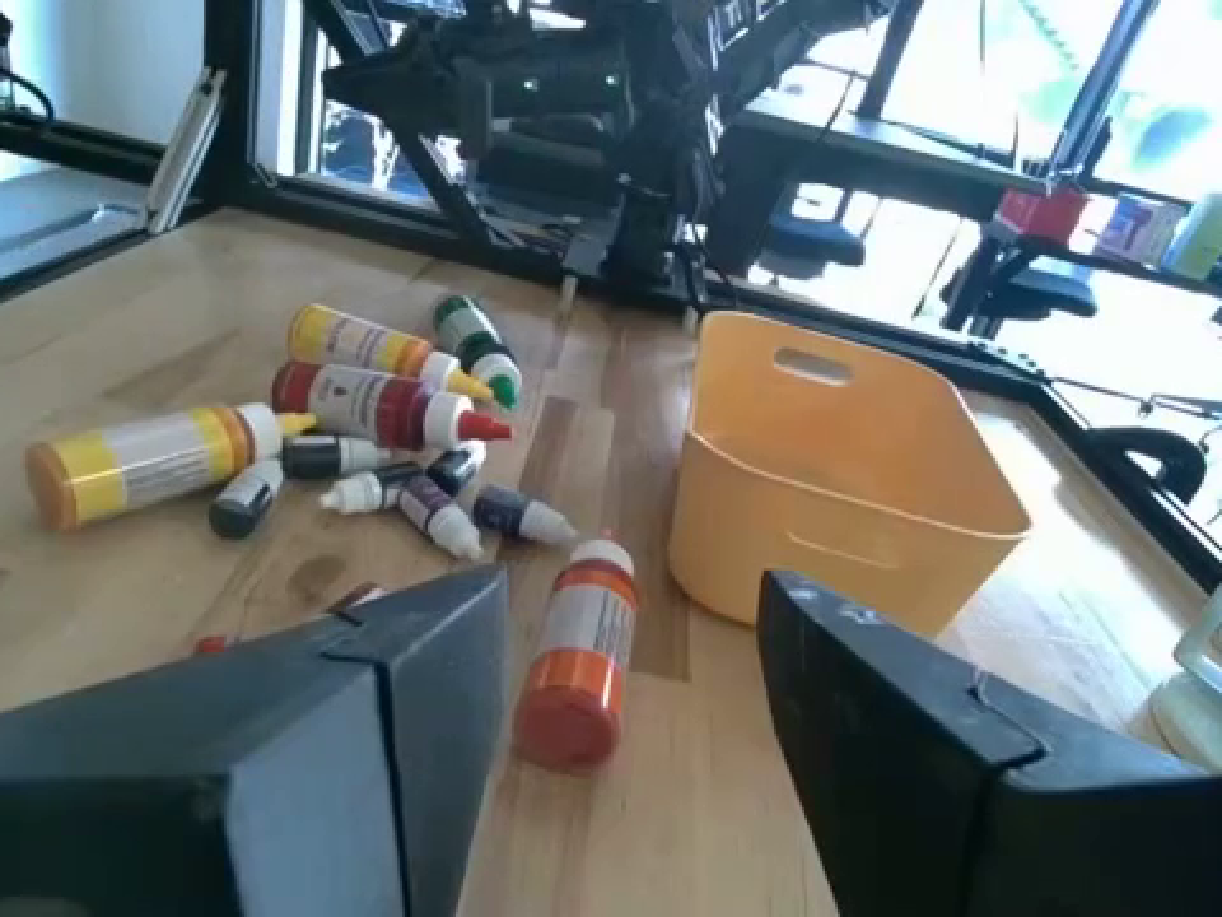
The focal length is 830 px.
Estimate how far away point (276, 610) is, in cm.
30.9
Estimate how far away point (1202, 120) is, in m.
3.05
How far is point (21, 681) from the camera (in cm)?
25.7
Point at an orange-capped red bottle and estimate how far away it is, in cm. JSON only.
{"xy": [568, 709], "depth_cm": 25.7}
